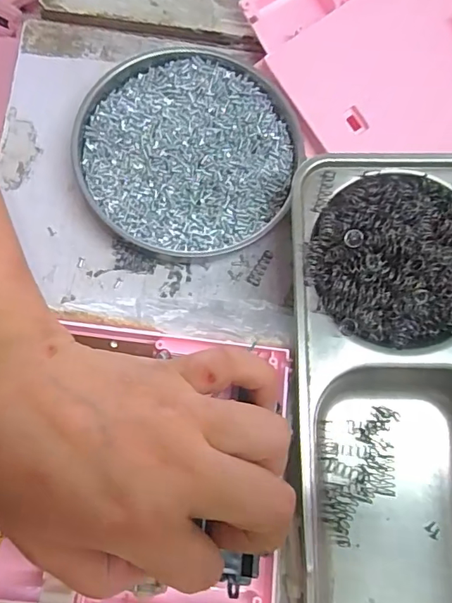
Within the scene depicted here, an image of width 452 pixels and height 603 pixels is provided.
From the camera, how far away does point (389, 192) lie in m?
0.282

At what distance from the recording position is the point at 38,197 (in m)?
0.310

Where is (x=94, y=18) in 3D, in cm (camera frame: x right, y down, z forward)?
(-8.9, -18.8, 34.3)

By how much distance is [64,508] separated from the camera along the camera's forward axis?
0.164m

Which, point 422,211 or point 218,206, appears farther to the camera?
point 218,206

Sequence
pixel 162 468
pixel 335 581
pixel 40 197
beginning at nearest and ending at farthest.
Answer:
pixel 162 468 < pixel 335 581 < pixel 40 197

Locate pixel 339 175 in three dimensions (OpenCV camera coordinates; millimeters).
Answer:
(61, -68, 285)

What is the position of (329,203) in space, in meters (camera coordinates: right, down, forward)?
(0.056, -0.053, 0.282)

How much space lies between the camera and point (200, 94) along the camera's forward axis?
32.2 centimetres

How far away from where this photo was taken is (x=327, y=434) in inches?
11.21

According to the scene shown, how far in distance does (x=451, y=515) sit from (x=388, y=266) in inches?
5.73

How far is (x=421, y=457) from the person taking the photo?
0.287 metres

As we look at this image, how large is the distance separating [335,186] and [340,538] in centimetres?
19.5

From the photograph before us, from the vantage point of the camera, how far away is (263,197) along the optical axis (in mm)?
311

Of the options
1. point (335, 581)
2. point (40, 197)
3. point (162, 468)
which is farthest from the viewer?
point (40, 197)

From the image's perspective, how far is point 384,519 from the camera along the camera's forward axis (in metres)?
0.278

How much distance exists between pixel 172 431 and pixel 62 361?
2.01 inches

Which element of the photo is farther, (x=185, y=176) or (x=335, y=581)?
(x=185, y=176)

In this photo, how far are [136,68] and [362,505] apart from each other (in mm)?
295

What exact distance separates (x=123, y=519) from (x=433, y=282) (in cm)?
18.9

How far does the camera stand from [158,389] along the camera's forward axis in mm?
193

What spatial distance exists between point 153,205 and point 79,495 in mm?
189

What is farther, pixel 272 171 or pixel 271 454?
pixel 272 171
